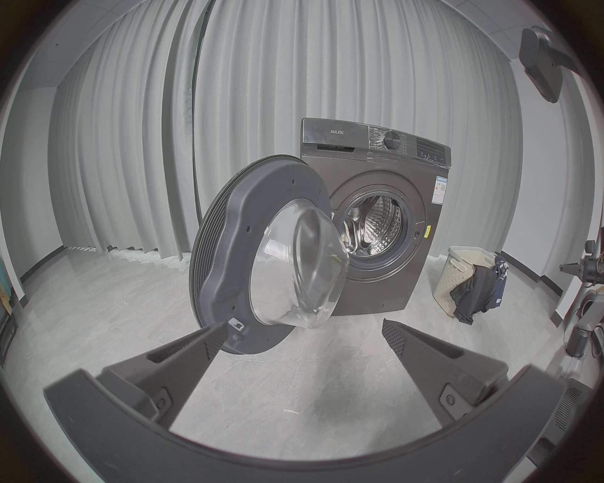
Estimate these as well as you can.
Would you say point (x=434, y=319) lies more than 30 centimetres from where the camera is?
Yes.

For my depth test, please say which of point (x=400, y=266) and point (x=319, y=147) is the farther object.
point (x=400, y=266)

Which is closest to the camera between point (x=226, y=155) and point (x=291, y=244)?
point (x=291, y=244)

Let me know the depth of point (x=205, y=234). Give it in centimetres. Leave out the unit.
19.9

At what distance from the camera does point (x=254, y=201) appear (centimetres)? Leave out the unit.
22.2

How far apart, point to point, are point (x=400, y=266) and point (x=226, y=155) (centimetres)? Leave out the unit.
115.0

